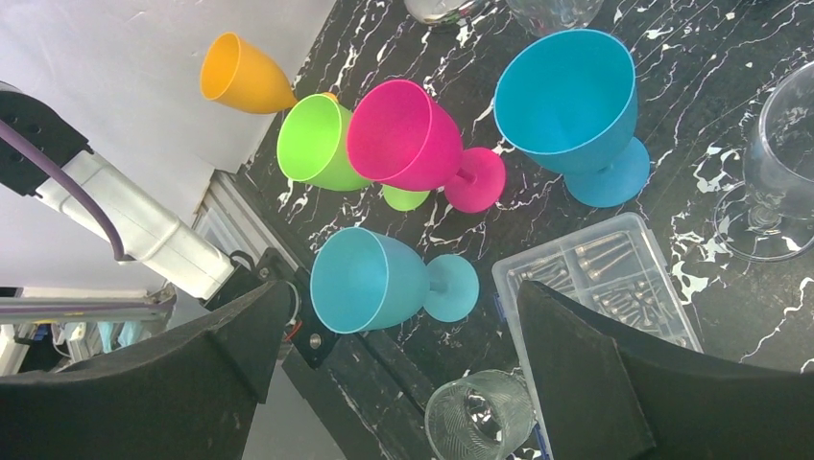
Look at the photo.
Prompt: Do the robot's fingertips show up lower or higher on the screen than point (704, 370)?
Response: higher

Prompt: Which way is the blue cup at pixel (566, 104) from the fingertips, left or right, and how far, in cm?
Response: right by 12.8 cm

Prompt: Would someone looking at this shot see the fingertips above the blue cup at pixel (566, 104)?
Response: no

